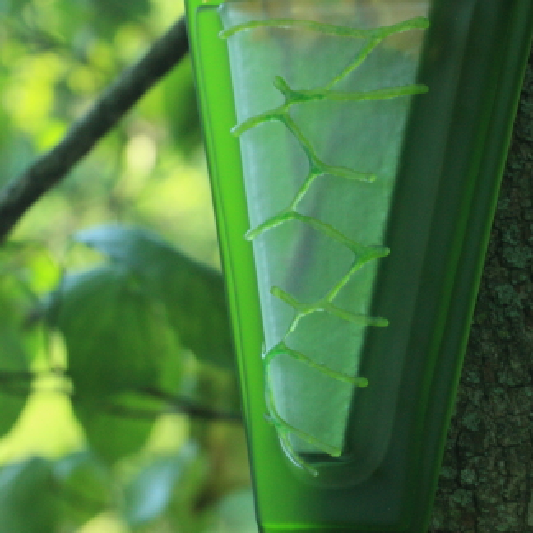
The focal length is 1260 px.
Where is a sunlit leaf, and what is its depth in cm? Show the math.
Location: (115, 354)
Endpoints: (101, 265), (129, 451)
Size in the image = sqrt((129 - 101)**2 + (451 - 265)**2) = 188 px
Physical size ~ 11.3 cm
Distance = focal length * physical size / size in the image = 1260 * 11.3 / 188 = 75.7 cm
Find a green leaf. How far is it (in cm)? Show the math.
Location: (173, 287)
Endpoints: (104, 224), (232, 351)
Size in the image = sqrt((232 - 104)**2 + (351 - 224)**2) = 180 px
Physical size ~ 10.8 cm
Distance = focal length * physical size / size in the image = 1260 * 10.8 / 180 = 75.6 cm
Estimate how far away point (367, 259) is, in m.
0.445
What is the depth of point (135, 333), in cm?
76.1
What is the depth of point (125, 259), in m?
0.756
